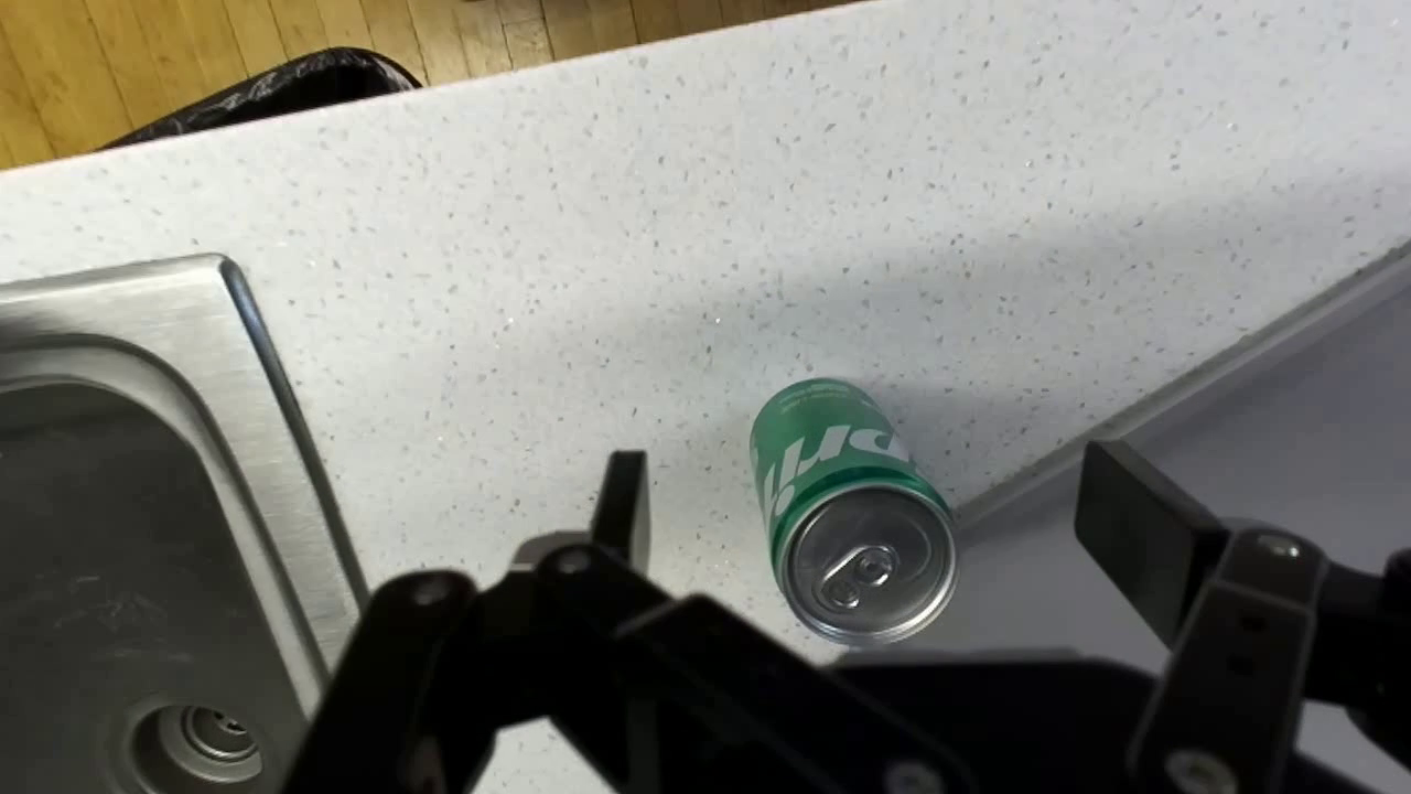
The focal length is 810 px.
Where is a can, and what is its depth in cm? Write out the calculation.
Location: (860, 525)
Endpoints: (766, 528), (936, 492)
Size in the image = sqrt((936 - 766)^2 + (528 - 492)^2) = 174 px
Real size: about 5.3 cm
Distance = focal length * real size / size in the image = 810 * 5.3 / 174 = 24.7 cm
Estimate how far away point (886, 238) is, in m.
0.315
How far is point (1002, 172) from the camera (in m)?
0.308
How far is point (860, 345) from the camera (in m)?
0.329
